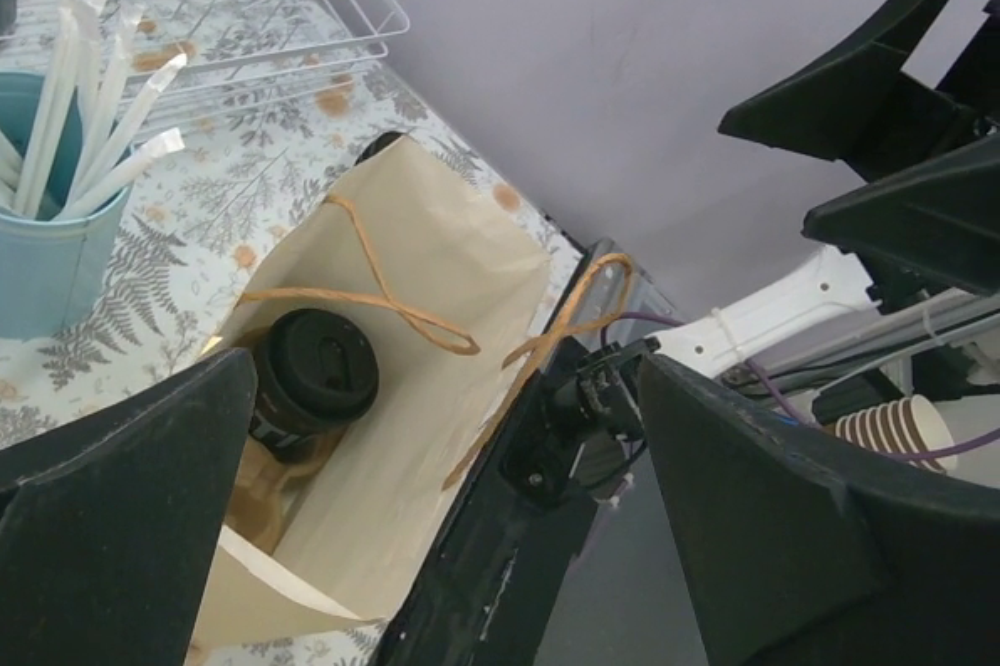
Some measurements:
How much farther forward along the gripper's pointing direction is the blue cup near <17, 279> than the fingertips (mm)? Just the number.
170

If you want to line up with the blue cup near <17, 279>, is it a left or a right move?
left

